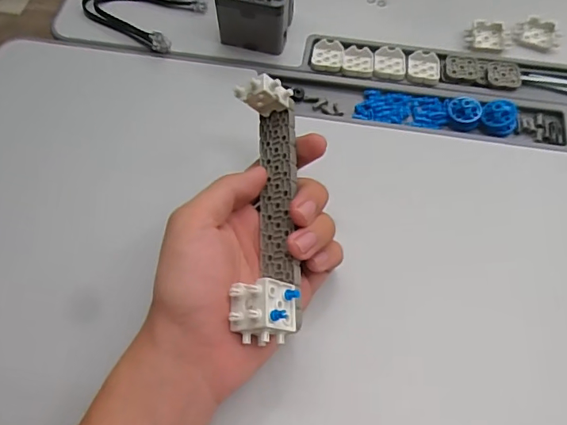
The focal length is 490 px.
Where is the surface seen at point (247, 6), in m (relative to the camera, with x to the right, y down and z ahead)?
(-0.028, -0.158, 0.377)

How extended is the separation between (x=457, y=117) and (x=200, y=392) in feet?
0.89

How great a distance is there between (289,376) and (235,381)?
0.04m

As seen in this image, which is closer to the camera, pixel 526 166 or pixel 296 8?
pixel 526 166

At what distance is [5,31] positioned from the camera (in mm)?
1307

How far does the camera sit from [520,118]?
38.4 centimetres

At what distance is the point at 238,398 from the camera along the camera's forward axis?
0.28m

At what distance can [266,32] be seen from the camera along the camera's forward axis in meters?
0.39

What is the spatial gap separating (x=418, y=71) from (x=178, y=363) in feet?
0.97

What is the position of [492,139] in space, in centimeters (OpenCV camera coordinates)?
(15.6, -5.5, 37.4)

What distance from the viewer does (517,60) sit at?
413 millimetres

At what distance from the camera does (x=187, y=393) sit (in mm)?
244

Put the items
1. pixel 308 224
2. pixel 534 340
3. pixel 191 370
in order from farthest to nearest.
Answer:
1. pixel 534 340
2. pixel 308 224
3. pixel 191 370

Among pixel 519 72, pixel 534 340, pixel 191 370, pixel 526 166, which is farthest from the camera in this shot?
pixel 519 72

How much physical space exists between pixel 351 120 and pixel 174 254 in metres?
0.19

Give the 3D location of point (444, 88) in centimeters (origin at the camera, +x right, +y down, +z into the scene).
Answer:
(12.8, -9.9, 39.5)

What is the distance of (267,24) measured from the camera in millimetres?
384

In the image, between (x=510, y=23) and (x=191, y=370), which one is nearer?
(x=191, y=370)

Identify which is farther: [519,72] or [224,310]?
[519,72]

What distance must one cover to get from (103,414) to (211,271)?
8.5 centimetres

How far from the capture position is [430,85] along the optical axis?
15.63 inches

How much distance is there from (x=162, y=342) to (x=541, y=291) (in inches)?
9.76

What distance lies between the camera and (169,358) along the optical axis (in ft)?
0.79
